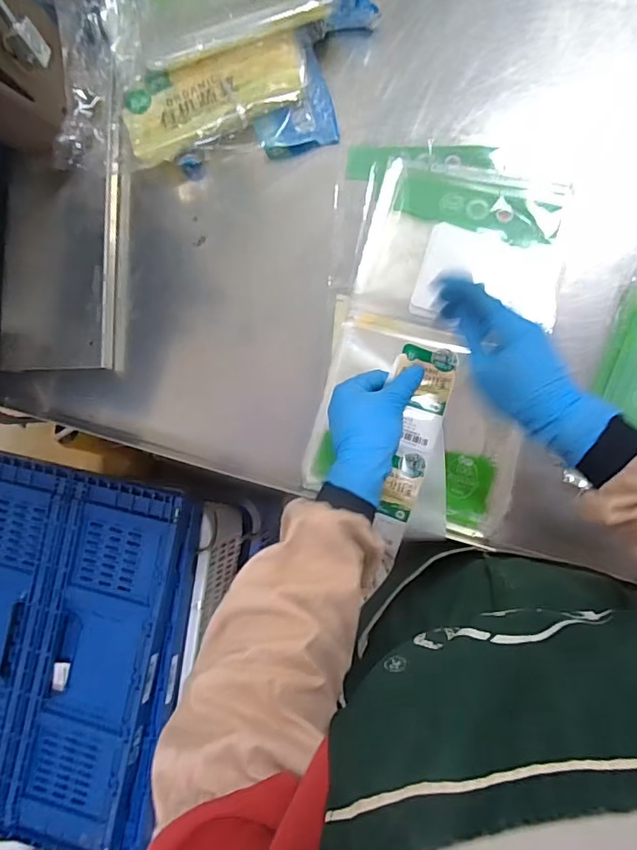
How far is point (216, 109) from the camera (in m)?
0.570
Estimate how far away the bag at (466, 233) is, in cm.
55.4
